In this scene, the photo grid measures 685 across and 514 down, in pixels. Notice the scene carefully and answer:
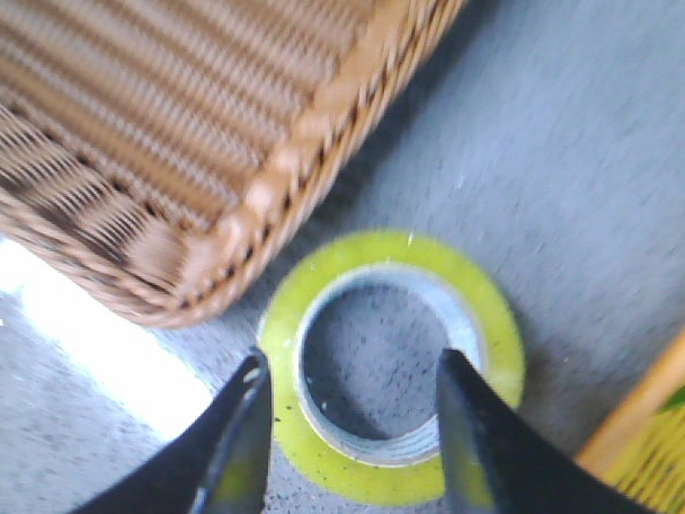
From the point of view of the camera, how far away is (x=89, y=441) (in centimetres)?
26.8

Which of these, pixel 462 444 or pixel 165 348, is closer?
pixel 462 444

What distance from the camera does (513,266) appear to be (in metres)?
0.288

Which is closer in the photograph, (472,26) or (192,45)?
(192,45)

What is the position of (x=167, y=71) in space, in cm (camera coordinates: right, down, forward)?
(-9.0, -9.6, 28.5)

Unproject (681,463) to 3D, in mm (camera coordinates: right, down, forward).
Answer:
(164, 100, 269)

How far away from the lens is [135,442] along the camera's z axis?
268mm

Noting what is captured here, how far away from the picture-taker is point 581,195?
0.966ft

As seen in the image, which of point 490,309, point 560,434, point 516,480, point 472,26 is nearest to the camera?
point 516,480

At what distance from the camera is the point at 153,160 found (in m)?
0.280

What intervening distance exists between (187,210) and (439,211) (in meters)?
0.130

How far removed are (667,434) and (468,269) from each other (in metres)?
0.132

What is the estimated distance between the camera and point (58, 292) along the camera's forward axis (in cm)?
27.8

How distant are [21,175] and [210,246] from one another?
0.277ft

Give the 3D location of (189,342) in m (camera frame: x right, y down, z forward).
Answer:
(-0.076, 0.042, 0.277)

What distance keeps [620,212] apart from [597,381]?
0.090m

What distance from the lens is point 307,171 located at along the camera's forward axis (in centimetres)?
22.3

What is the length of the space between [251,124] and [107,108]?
0.241ft

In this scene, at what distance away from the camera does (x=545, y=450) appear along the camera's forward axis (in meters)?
0.078

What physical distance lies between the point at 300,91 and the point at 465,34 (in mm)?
101

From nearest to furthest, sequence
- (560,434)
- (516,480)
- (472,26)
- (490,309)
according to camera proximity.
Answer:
(516,480) < (490,309) < (560,434) < (472,26)

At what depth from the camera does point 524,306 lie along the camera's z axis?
28.4cm

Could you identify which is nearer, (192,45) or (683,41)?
(192,45)
